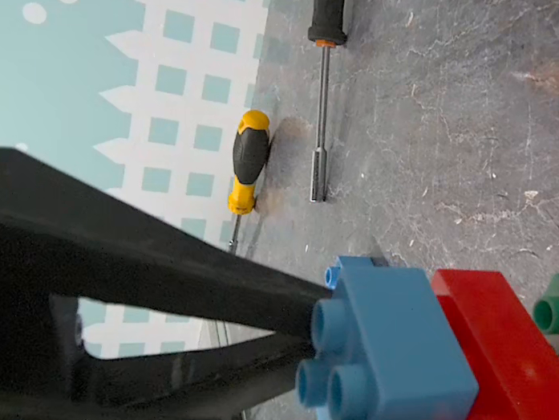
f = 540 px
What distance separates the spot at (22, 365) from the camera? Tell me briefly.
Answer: 12.3 cm.
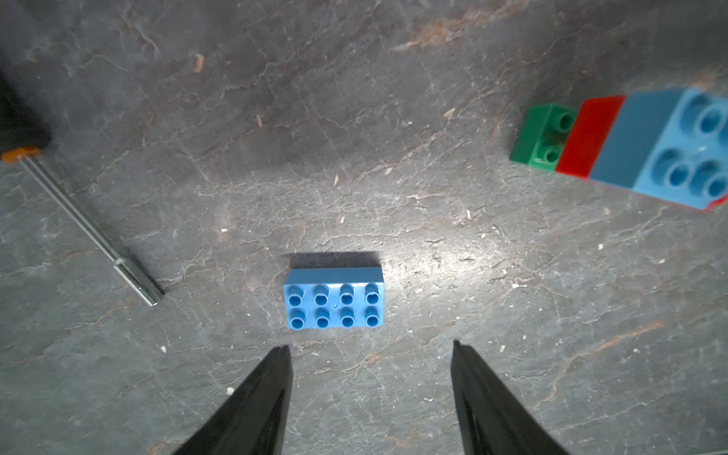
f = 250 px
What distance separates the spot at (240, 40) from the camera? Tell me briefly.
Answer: 13.5 cm.
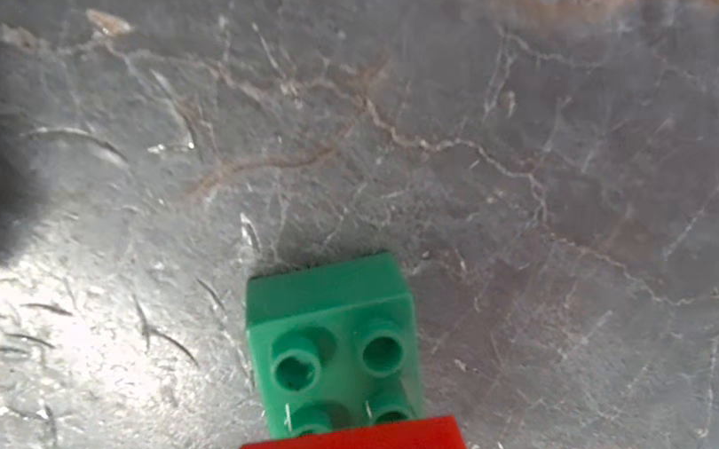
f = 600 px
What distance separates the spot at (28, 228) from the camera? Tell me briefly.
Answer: 11.4 cm.
